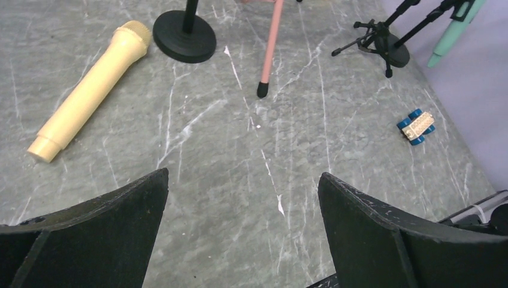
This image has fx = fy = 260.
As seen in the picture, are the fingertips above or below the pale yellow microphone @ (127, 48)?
Below.
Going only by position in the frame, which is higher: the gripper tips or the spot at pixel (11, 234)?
The gripper tips.
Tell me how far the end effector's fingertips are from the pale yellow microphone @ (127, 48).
0.318 m.
